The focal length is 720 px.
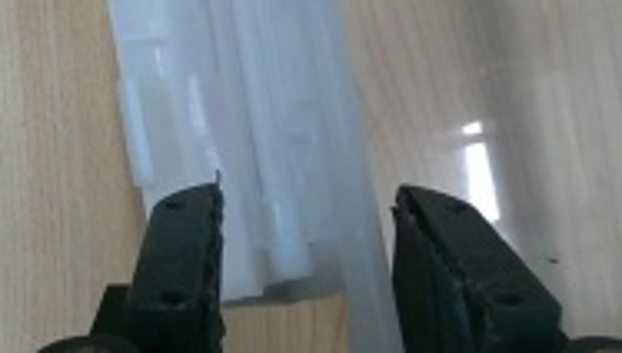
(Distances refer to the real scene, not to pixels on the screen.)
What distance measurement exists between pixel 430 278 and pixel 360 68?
0.329ft

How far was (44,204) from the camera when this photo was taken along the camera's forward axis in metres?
0.177

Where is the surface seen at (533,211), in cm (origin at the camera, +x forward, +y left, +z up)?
(17.7, -5.2, -0.8)

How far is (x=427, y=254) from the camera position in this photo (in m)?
0.090

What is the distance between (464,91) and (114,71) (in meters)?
0.087

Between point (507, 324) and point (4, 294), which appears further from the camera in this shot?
point (4, 294)

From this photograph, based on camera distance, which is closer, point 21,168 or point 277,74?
point 277,74

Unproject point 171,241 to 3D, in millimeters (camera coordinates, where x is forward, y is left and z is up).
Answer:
(88, 17, -8)

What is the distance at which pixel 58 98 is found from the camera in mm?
180

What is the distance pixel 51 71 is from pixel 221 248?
11.1cm

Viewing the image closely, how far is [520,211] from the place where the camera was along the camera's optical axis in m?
0.177

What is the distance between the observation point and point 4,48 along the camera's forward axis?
0.182 meters

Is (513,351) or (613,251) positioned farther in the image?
(613,251)

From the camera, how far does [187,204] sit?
0.098 meters

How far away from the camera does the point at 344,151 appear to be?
0.251ft

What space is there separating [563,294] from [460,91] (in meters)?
0.054

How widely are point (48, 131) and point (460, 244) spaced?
4.95 inches

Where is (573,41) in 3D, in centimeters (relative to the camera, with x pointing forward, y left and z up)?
(18.2, -6.3, 3.2)

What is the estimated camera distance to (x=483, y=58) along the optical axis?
7.15 inches

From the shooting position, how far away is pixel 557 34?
0.598 feet
